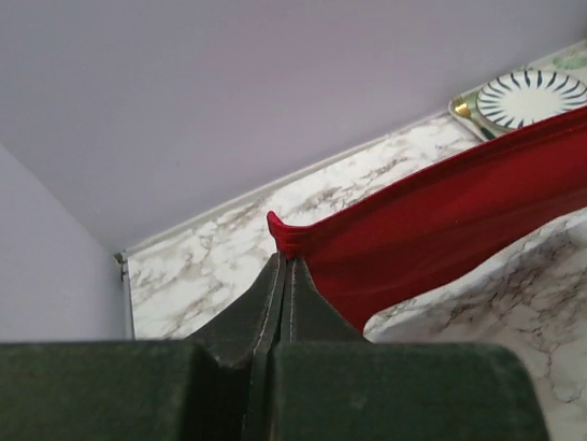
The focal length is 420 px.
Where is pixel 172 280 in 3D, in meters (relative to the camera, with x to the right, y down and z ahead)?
(-0.218, 0.108, 0.770)

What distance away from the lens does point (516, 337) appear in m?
0.544

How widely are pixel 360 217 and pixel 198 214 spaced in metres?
0.735

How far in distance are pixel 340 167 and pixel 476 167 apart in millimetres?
693

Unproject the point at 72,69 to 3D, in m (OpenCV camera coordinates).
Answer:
(-0.316, -0.216, 0.604)

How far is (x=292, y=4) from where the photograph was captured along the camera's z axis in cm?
64.1

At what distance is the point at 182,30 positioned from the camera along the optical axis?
2.018ft

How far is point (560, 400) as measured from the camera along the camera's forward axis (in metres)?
0.485

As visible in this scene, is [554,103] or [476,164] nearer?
[476,164]

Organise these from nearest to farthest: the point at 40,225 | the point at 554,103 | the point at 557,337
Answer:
the point at 557,337 < the point at 40,225 < the point at 554,103

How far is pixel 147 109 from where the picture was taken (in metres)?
0.680

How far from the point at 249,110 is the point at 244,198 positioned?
191mm

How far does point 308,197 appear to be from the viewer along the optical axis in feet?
2.682

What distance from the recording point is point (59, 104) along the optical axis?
2.076ft

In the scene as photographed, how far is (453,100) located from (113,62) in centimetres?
65.5

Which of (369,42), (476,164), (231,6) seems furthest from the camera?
(369,42)

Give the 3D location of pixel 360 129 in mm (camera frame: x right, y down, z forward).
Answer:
(138, -185, 852)

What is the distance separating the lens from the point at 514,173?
0.541ft

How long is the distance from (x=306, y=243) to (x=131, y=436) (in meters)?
0.127

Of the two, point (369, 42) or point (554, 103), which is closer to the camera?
point (369, 42)

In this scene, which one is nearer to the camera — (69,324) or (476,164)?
(476,164)

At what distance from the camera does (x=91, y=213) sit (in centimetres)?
78.2

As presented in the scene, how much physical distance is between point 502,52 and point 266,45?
20.03 inches
